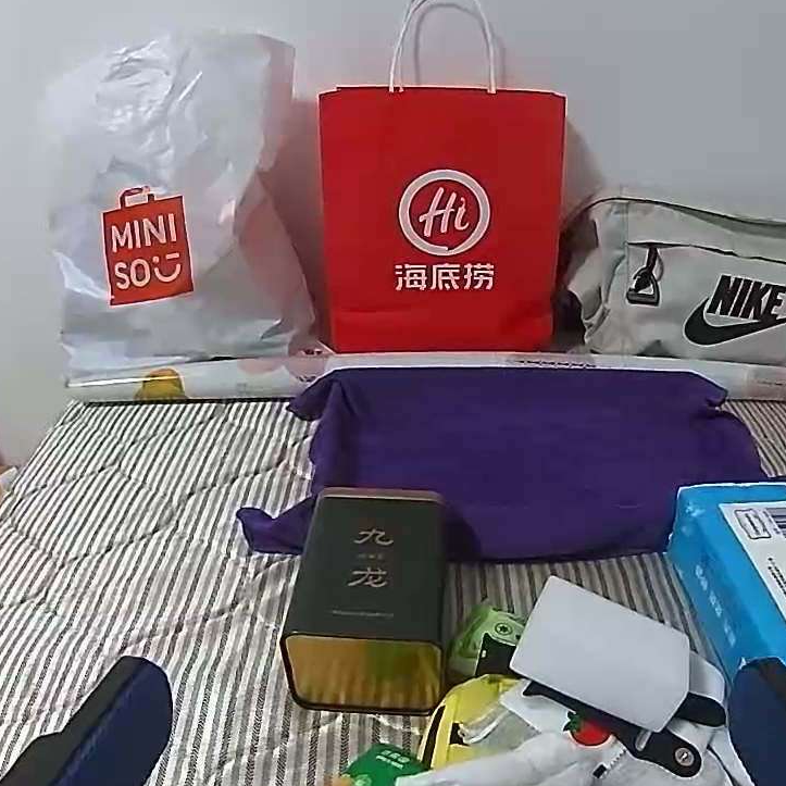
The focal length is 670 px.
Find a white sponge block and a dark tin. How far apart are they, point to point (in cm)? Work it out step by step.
White sponge block: at (604, 653), depth: about 29.1 cm
Dark tin: at (369, 599), depth: about 32.4 cm
Difference in the image plane: about 11.2 cm
Depth difference = 32.4 - 29.1 = 3.3 cm
Distance = sqrt(difference in the image plane^2 + depth difference^2) = sqrt(11.2^2 + 3.3^2) = 11.7 cm
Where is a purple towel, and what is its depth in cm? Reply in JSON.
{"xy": [518, 458], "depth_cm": 53.8}
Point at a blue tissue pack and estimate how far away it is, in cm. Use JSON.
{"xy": [778, 577], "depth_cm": 34.7}
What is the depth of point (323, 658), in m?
0.31
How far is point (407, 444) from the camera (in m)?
0.55
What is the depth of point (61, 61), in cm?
54.3
